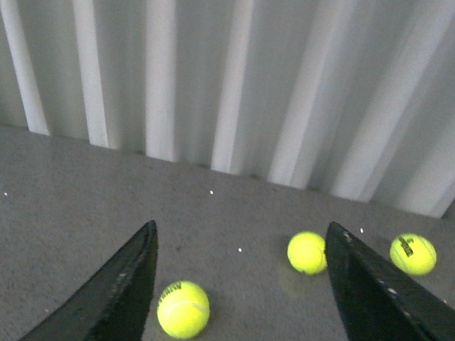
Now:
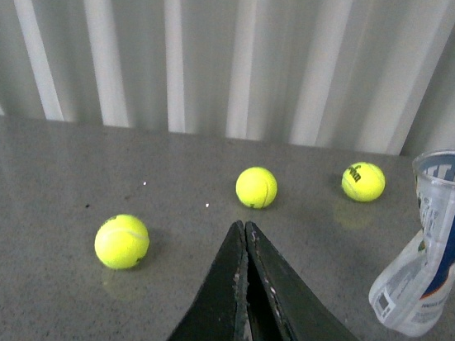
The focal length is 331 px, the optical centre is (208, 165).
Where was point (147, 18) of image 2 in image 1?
[209, 63]
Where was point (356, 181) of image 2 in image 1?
[408, 255]
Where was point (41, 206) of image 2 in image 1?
[95, 252]
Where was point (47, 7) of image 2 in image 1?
[111, 42]
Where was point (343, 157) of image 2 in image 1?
[386, 216]
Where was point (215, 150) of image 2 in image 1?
[260, 197]
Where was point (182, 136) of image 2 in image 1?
[226, 177]
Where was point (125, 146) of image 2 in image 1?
[171, 184]
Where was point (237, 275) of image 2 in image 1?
on the gripper
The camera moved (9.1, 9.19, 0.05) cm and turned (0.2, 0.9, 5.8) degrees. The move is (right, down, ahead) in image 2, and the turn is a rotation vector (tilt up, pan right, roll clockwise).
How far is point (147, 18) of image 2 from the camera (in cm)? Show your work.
Same point in image 1: (209, 63)
Lens distortion: small
With the camera's turn undone = (209, 63) rotated by (-0.2, -0.9, -5.8) degrees = (194, 65)
Shift in x = 194 - 147 = 47 px
Pixels from centre = 194 - 208 = -14 px
Depth = (focal length × move right - pixels from centre × move ahead) / shift = (331 × 9.1 - (-14) × 0.05) / 47 = (3012.1 - (-0.7)) / 47 = 3012.8 / 47 = 64.1 cm
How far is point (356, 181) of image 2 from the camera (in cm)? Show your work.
Same point in image 1: (408, 255)
Lens distortion: small
With the camera's turn undone = (408, 255) rotated by (-0.2, -0.9, -5.8) degrees = (409, 235)
Shift in y = 235 - 181 = 54 px
Pixels from centre = 235 - 165 = 70 px
Depth = (focal length × move down - pixels from centre × move ahead) / shift = (331 × 9.19 - 70 × 0.05) / 54 = (3041.89 - 3.5) / 54 = 3038.39 / 54 = 56.3 cm
